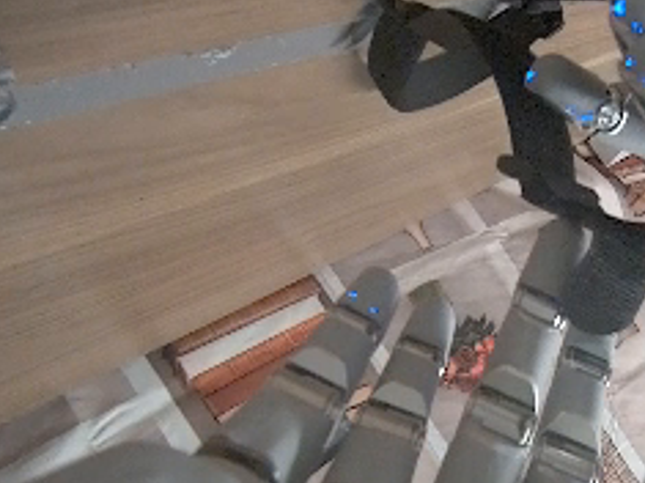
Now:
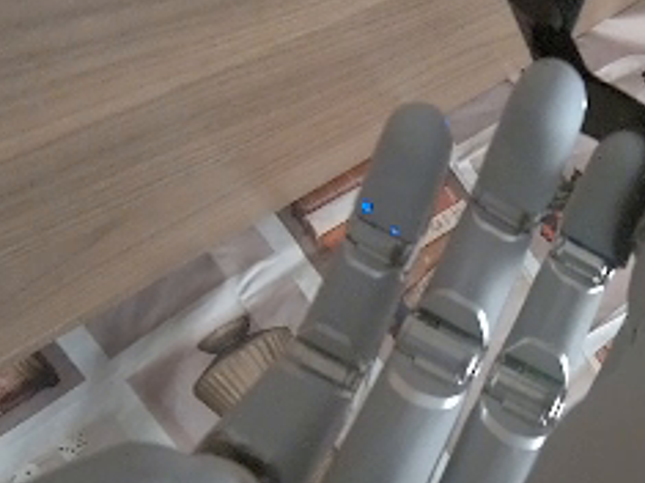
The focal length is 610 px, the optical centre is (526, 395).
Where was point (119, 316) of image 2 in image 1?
out of view
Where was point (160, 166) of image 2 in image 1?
out of view
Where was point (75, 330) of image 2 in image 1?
out of view
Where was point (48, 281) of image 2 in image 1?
out of view
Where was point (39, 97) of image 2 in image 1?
out of view
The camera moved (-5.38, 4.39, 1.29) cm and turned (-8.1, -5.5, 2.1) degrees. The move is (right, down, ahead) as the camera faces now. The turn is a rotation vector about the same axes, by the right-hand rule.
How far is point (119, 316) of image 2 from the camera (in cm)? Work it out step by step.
In image 1: out of view, so can't triangulate
Depth by eye ~ 41.2 cm
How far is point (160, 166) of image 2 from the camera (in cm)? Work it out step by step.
In image 1: out of view, so can't triangulate
Depth by eye ~ 31.8 cm
